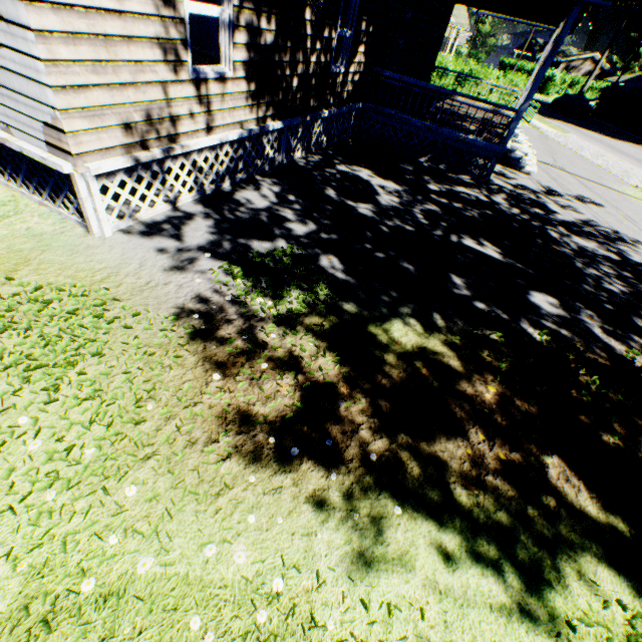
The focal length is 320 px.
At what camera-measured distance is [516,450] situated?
3.61 m

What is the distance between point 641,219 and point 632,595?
1334 centimetres

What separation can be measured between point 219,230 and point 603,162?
876 inches

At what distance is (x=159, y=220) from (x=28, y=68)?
2.31 m

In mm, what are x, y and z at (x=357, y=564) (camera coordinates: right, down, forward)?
(295, 1961, 2588)

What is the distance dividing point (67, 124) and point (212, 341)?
3.12 m

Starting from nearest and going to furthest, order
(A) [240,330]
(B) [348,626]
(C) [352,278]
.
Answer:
(B) [348,626] → (A) [240,330] → (C) [352,278]

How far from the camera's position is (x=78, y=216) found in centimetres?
498

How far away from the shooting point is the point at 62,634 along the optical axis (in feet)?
6.68

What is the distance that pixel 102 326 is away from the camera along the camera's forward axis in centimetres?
373

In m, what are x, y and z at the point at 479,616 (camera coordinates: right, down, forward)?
(1.24, 2.30, 2.50)

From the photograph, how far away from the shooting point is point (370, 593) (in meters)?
2.47

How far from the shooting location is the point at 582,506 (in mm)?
3295

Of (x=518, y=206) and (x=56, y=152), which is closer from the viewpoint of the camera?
(x=56, y=152)

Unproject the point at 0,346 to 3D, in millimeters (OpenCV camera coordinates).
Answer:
(-3261, 260, 3266)

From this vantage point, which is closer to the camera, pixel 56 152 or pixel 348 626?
pixel 348 626

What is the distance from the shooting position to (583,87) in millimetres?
55125

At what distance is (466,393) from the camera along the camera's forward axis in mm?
4074

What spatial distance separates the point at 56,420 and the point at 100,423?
41cm

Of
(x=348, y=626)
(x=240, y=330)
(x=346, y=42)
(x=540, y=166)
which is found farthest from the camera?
(x=540, y=166)

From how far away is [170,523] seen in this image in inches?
100

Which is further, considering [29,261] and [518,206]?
[518,206]

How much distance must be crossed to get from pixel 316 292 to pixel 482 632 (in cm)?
396
